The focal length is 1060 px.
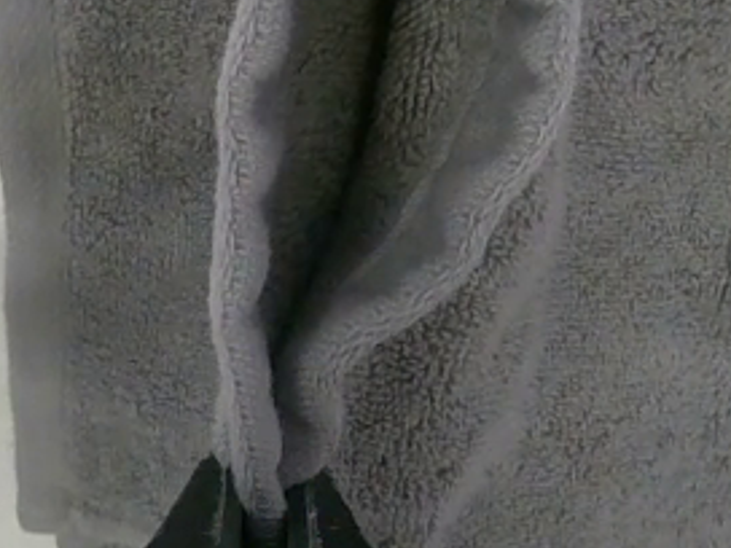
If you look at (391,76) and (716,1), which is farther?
(716,1)

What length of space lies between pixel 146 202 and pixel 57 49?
0.036 meters

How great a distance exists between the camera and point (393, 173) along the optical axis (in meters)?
0.168

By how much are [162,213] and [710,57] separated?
112mm

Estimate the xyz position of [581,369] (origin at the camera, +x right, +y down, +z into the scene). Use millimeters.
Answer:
(44, 20, 223)

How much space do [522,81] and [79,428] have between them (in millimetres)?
150

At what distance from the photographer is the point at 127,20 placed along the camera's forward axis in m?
0.213

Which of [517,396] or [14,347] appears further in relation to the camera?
[14,347]

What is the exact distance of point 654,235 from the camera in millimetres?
217

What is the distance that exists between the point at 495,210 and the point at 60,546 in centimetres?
17.6

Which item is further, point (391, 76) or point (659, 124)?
point (659, 124)

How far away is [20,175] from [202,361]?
2.33 inches

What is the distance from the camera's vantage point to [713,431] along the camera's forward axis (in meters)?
0.229

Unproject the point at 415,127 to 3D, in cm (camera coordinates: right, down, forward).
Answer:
(0.7, -2.2, 16.5)

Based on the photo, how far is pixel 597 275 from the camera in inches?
8.60

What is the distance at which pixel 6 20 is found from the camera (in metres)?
0.224

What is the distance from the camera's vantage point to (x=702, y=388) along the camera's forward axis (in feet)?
0.744

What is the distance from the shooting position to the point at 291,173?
160 mm

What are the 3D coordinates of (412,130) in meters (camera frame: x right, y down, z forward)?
(0.007, -0.022, 0.165)

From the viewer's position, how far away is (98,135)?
0.224 metres

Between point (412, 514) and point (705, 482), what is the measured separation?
0.072 meters

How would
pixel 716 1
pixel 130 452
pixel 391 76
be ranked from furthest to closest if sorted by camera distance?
pixel 130 452, pixel 716 1, pixel 391 76

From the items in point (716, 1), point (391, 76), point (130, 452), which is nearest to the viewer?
point (391, 76)
